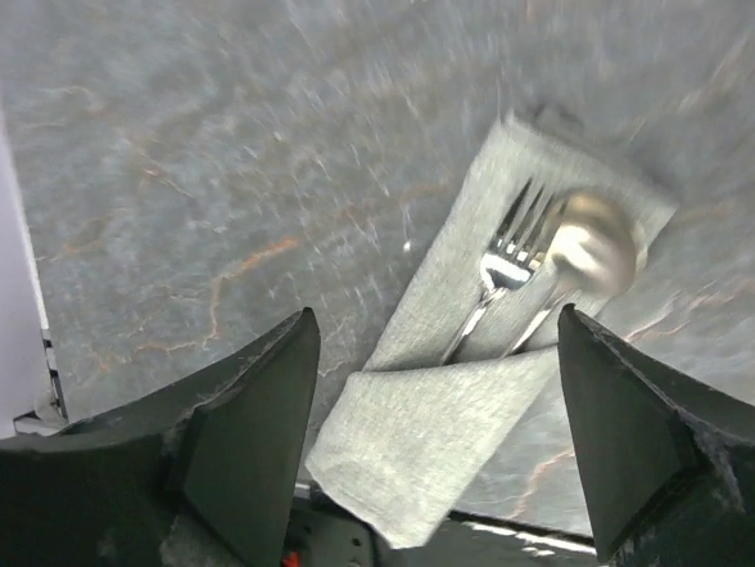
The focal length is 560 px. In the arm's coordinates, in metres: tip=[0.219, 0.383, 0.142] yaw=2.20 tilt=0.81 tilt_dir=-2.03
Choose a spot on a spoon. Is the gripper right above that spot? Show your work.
Spoon: pixel (596, 257)
Spot straight below the gripper: (554, 251)
Error right in the picture ≈ 0.019 m
Error up in the picture ≈ -0.001 m
Picture right, in the arm's axes = (cos(yaw), sin(yaw)) = (cos(2.20), sin(2.20)) = (-0.589, 0.808)
Picture up, in the arm's axes = (-sin(yaw), cos(yaw)) = (-0.808, -0.589)
Move = error right · picture right + error up · picture up = 0.019 · (-0.589, 0.808) + (-0.001) · (-0.808, -0.589) = (-0.010, 0.016) m
Goal = tip + move = (0.219, 0.383) + (-0.010, 0.016) = (0.209, 0.399) m
Distance to move = √((-0.010)² + 0.016²) = 0.019 m
Lined up (within 0.02 m)? 0.019 < 0.02, so yes
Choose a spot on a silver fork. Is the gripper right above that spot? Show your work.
Silver fork: pixel (512, 257)
Spot straight below the gripper: (554, 251)
Error right in the picture ≈ -0.021 m
Error up in the picture ≈ -0.005 m
Picture right, in the arm's axes = (cos(yaw), sin(yaw)) = (cos(2.20), sin(2.20)) = (-0.589, 0.808)
Picture up, in the arm's axes = (-sin(yaw), cos(yaw)) = (-0.808, -0.589)
Move = error right · picture right + error up · picture up = -0.021 · (-0.589, 0.808) + (-0.005) · (-0.808, -0.589) = (0.016, -0.014) m
Goal = tip + move = (0.219, 0.383) + (0.016, -0.014) = (0.235, 0.369) m
Distance to move = √(0.016² + (-0.014)²) = 0.021 m
Lined up (within 0.02 m)? 0.021 ≥ 0.02, so no
